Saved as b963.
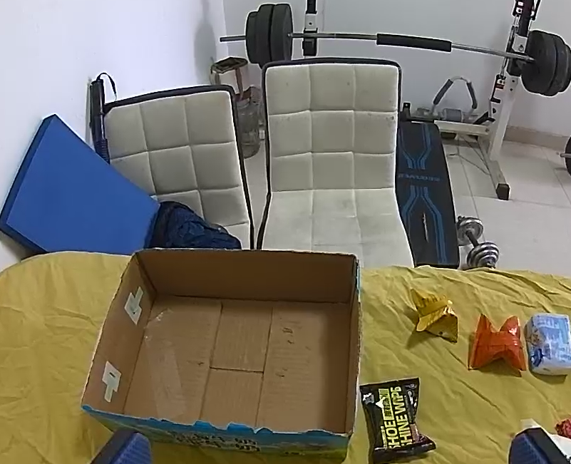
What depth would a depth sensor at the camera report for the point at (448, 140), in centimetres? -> 240 cm
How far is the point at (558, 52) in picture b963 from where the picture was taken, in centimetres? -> 157 cm
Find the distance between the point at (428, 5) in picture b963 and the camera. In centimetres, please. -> 192 cm
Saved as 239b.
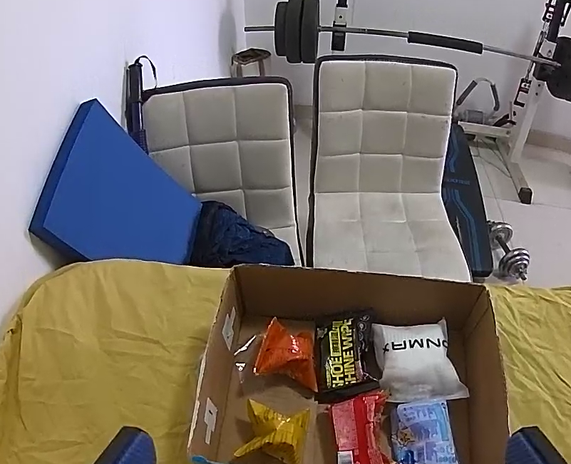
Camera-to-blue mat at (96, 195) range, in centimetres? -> 79 cm
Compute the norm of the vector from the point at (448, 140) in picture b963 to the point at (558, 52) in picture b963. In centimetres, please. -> 92 cm
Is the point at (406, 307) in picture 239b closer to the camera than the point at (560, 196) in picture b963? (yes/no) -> Yes
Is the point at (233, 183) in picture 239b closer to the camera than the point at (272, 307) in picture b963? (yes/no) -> No
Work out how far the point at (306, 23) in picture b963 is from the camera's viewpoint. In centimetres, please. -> 189 cm
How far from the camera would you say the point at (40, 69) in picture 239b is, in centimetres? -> 65 cm
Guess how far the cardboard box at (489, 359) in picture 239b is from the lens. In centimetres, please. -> 48 cm
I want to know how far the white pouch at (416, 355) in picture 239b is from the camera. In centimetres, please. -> 51 cm
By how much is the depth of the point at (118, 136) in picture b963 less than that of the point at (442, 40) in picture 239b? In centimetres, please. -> 61 cm
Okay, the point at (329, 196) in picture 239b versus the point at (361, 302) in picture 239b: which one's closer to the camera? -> The point at (361, 302) in picture 239b
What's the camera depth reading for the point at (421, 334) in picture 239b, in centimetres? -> 53 cm
